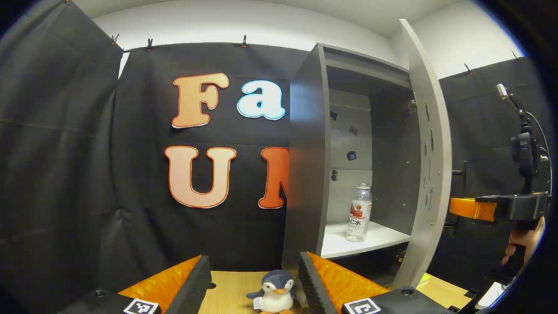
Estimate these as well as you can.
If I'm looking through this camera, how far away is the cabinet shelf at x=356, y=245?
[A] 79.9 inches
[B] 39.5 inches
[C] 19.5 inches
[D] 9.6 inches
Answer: [C]
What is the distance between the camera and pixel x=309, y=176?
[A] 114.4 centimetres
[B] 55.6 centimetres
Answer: [B]
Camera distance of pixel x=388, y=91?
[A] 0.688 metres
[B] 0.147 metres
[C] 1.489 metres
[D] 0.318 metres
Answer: [A]
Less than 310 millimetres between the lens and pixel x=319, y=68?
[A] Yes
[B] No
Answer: [B]
